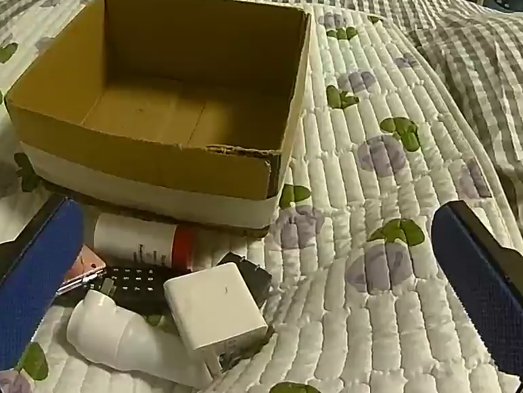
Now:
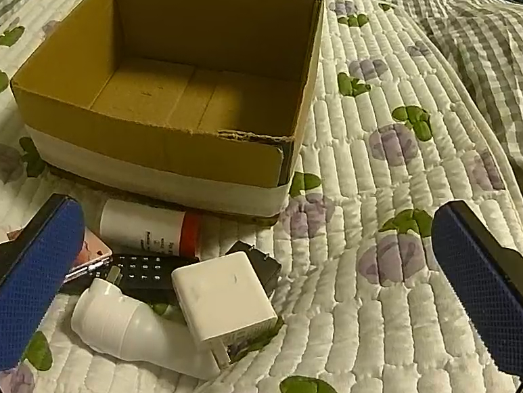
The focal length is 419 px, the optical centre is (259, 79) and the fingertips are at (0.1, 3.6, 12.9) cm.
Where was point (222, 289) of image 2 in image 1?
[213, 299]
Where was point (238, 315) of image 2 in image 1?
[229, 324]
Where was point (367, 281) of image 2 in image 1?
[356, 290]
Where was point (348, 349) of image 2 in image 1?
[336, 356]
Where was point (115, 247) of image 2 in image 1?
[108, 260]
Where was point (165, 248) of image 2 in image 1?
[158, 260]
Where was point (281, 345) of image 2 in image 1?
[271, 353]
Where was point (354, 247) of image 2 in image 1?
[343, 257]
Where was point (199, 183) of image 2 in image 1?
[190, 196]
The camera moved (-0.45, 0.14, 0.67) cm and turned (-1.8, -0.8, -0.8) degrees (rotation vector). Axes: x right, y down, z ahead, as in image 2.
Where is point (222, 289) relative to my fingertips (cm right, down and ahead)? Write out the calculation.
In image 1: (213, 299)
Lens distortion: too large to triangulate
Estimated depth ≈ 22.2 cm
Right of the camera ≈ -2.2 cm
Down from the camera ≈ 12.3 cm
Offset = (right, down, depth) - fingertips = (-2.2, 12.3, 22.2) - (0.1, 3.6, 12.9) = (-2.3, 8.7, 9.3) cm
Between the fingers? no
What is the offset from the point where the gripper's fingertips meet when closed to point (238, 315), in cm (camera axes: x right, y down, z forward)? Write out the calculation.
In image 1: (229, 324)
Lens distortion: too large to triangulate
Estimated depth ≈ 20.9 cm
Right of the camera ≈ -1.2 cm
Down from the camera ≈ 13.3 cm
Offset = (right, down, depth) - fingertips = (-1.2, 13.3, 20.9) - (0.1, 3.6, 12.9) = (-1.3, 9.7, 8.0) cm
Between the fingers? no
